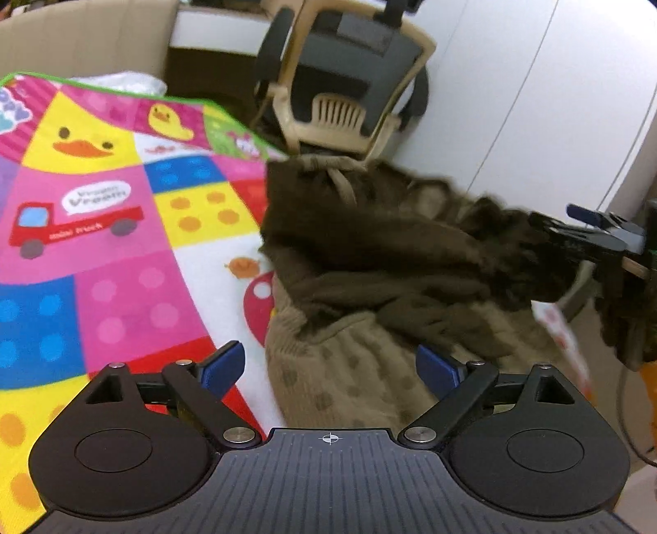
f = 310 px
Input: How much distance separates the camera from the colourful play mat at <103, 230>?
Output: Somewhere near 23.4 centimeters.
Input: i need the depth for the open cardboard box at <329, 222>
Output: I can't answer that: there isn't an open cardboard box in the photo.
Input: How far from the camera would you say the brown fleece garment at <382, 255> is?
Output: Its depth is about 24.0 centimeters.
